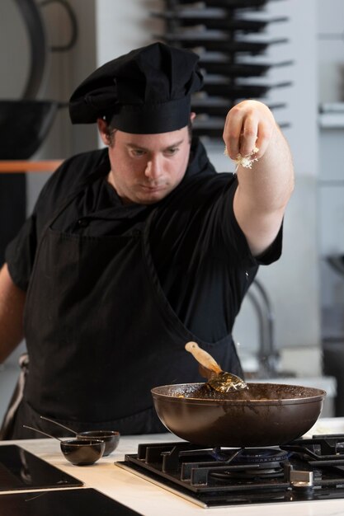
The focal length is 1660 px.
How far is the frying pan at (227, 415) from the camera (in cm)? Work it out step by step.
Edge pixels: (157, 415), (320, 415)
Physical size across the view ≈ 30.2 cm
Size in pixels = 320 − 157 = 163 px
Depth = focal length × physical size / size in pixels = 1660 × 30.2 / 163 = 307.6 cm
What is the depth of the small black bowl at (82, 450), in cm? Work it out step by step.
Edge pixels: (60, 448), (104, 448)
Physical size across the view ≈ 8.7 cm
Size in pixels = 104 − 60 = 44 px
Depth = focal length × physical size / size in pixels = 1660 × 8.7 / 44 = 328.2 cm
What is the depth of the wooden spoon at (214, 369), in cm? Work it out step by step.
Edge pixels: (185, 344), (244, 389)
Physical size across the view ≈ 14.6 cm
Size in pixels = √((244 − 185)² + (389 − 344)²) = 74 px
Depth = focal length × physical size / size in pixels = 1660 × 14.6 / 74 = 327.5 cm
